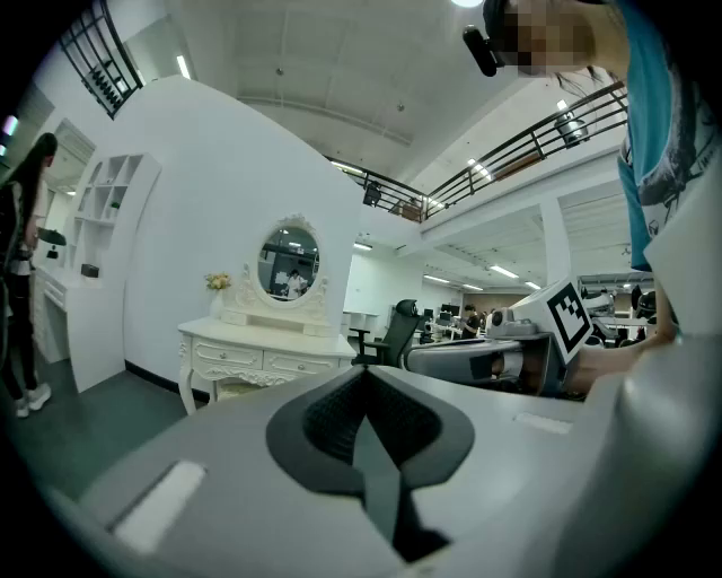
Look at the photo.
Question: Length of the straight line joining the stool at [235, 390] and the table at [266, 342] in inches? Leave out the unit.
Answer: 15.2

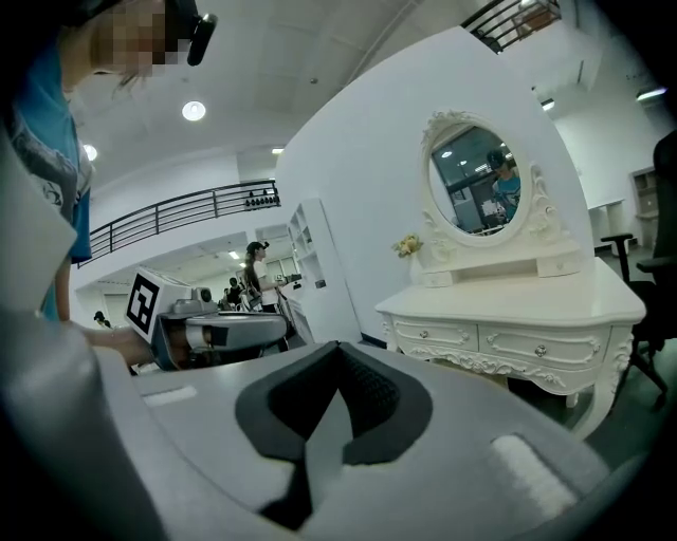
Question: Length of the straight line joining the spot at pixel [374, 131] and the spot at pixel [278, 236] in inches? Leave out the unit.
Answer: 144.4

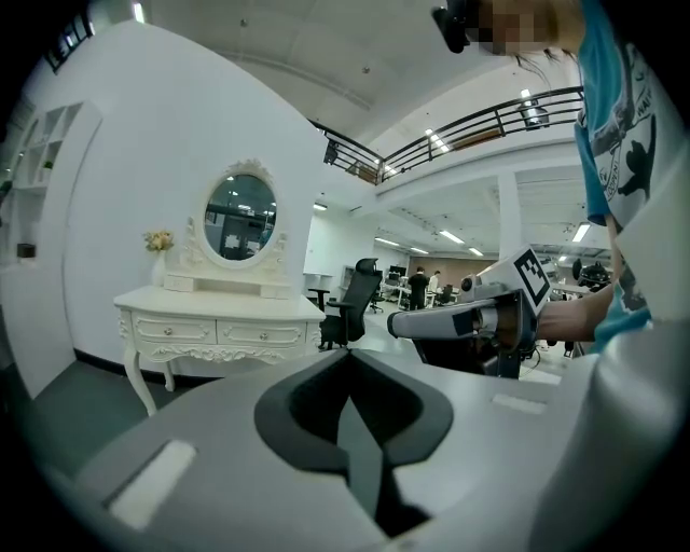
Question: Length of the straight line joining the spot at pixel [210, 378] and the spot at pixel [391, 276] in inches? Leave out the unit.
Answer: 202.4

